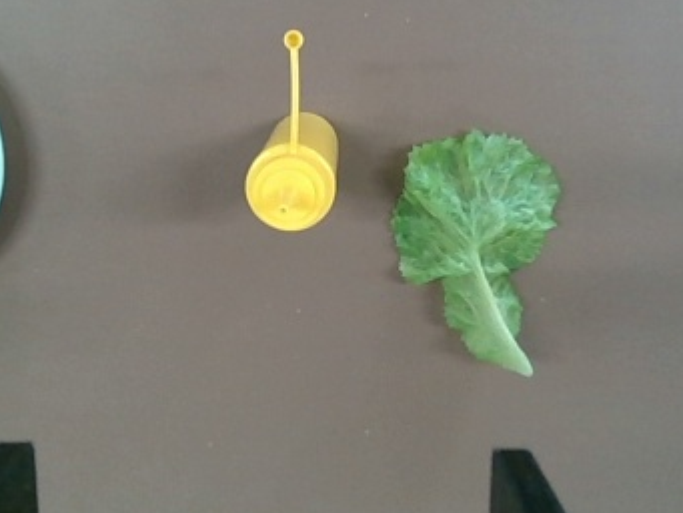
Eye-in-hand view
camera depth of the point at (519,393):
595 mm
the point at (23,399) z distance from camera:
600 mm
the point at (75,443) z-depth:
611 mm
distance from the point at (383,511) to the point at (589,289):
235 mm
